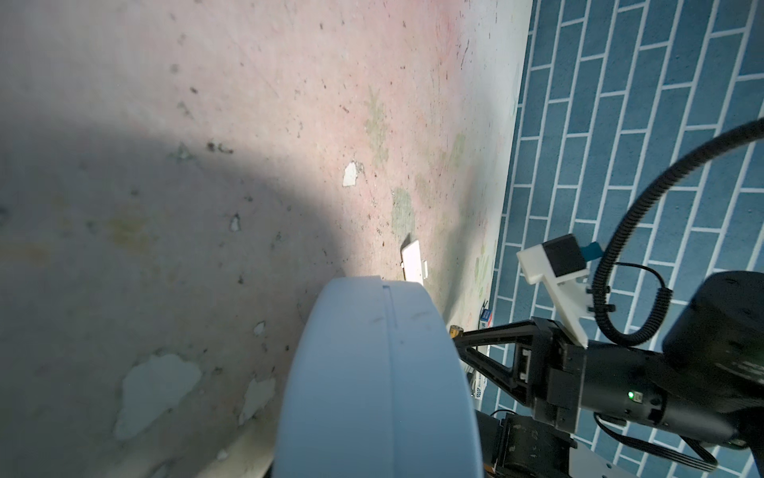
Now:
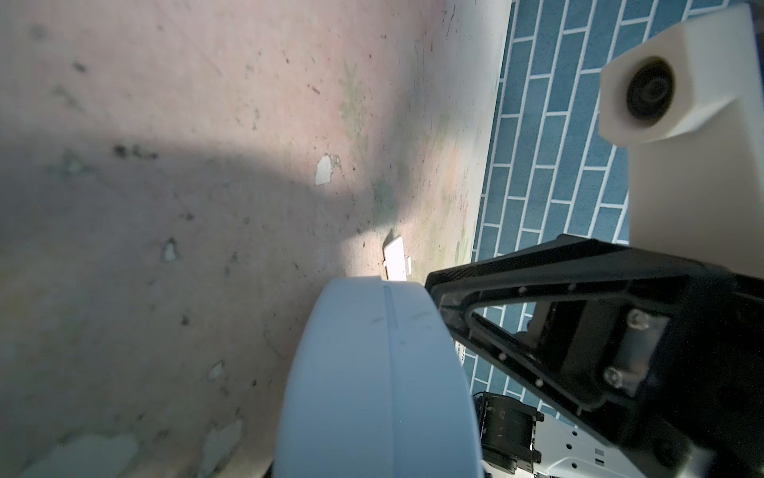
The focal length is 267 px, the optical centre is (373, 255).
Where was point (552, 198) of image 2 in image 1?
[575, 218]
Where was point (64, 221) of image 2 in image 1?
[174, 191]
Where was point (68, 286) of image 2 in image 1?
[171, 237]
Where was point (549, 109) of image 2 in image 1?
[569, 131]
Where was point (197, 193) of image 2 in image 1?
[256, 182]
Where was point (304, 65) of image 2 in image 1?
[337, 90]
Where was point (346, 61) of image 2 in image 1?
[371, 87]
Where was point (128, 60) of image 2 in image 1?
[222, 86]
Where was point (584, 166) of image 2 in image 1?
[608, 186]
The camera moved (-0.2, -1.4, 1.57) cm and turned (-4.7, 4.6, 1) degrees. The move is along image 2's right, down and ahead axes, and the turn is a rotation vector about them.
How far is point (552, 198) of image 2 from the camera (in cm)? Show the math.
In image 1: (575, 218)
Lens distortion: small
With the camera's turn undone = (575, 218) rotated by (4.7, -4.6, -1) degrees = (545, 195)
Shift in x = 545 - 552 = -7 px, too small to triangulate
Depth: about 55.5 cm
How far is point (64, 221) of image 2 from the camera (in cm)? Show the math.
In image 1: (174, 191)
Lens distortion: small
With the camera's turn undone = (174, 191) rotated by (4.7, -4.6, -1) degrees = (132, 166)
Shift in x = 132 - 64 = 68 px
Pixels from centre = 132 - 373 = -241 px
Depth = (focal length * move right - pixels from centre * move ahead) / shift = (267 * (-0.2) - (-241) * 1.57) / 68 = (-53.4 - (-378.37)) / 68 = 324.97 / 68 = 4.8 cm
